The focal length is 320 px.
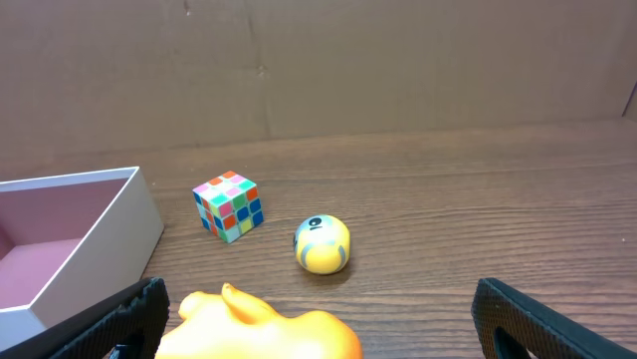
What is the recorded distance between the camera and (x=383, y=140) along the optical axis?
59.0cm

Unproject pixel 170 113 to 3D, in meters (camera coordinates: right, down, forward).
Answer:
(-0.274, -0.122, 0.608)

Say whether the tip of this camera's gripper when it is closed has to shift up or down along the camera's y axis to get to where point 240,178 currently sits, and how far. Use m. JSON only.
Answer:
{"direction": "up", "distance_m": 0.035}

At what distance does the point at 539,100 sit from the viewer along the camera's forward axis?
1.909 ft

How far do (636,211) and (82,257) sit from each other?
56.9 centimetres

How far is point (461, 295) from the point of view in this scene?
293mm

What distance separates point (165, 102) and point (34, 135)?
290 mm

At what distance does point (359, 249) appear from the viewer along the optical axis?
356 millimetres

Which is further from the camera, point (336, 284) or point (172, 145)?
point (172, 145)

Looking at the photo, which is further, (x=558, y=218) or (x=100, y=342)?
(x=558, y=218)

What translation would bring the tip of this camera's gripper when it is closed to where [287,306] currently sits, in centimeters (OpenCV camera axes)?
(-2.6, 8.4, 20.5)

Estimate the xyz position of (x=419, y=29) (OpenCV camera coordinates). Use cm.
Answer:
(17.1, -24.4, 52.8)

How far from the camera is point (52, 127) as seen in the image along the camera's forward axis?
2.059 ft

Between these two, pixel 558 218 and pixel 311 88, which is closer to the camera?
pixel 558 218

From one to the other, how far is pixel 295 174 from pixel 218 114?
0.212 meters

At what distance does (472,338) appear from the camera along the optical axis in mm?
259

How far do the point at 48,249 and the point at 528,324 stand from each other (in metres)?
0.501

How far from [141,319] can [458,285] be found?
0.291 metres

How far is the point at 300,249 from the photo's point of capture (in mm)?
309

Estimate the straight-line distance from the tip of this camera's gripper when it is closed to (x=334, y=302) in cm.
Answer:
22.1

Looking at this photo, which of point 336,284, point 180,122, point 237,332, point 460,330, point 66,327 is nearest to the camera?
point 66,327

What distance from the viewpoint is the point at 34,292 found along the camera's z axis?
33.6 cm

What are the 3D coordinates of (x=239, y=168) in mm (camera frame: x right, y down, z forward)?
(-128, -17, 543)

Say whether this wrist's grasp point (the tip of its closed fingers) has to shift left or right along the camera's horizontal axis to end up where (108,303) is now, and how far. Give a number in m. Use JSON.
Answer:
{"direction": "left", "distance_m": 0.048}

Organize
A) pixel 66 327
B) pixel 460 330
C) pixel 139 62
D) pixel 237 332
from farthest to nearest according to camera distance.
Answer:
pixel 139 62 → pixel 460 330 → pixel 237 332 → pixel 66 327

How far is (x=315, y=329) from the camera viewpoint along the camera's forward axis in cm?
21.8

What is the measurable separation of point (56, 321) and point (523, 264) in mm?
400
